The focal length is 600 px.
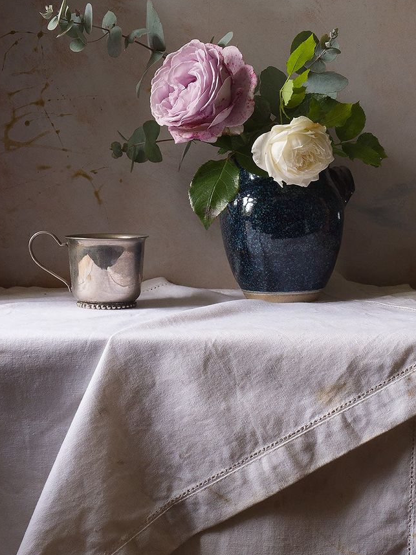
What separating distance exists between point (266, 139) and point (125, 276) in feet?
0.84

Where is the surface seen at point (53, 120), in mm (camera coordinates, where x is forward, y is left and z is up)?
(1006, 258, 263)

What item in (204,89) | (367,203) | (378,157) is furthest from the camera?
(367,203)

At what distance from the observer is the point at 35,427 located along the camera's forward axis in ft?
2.14

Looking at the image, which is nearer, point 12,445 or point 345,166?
point 12,445

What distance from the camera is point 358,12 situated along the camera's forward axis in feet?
3.21

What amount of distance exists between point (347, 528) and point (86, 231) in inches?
24.6

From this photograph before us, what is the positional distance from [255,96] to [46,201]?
0.41m

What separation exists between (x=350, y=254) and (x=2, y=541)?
682 mm

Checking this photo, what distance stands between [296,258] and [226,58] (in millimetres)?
276

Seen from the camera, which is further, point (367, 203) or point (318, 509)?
point (367, 203)

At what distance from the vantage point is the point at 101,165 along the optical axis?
1015mm

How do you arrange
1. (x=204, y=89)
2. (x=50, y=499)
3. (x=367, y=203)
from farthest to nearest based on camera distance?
1. (x=367, y=203)
2. (x=204, y=89)
3. (x=50, y=499)

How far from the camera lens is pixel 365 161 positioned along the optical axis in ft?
2.81

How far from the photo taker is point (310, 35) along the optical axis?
30.1 inches

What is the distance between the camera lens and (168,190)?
1.02 m

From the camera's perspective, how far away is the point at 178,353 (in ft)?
2.09

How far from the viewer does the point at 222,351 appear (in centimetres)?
64

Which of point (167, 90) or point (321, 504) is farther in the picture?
point (167, 90)

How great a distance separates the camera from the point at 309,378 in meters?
0.63

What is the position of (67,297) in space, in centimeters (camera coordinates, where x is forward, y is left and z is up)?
(92, 21, -3)

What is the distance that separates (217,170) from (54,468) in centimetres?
42

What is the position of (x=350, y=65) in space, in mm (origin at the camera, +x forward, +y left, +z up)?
(987, -234, 349)
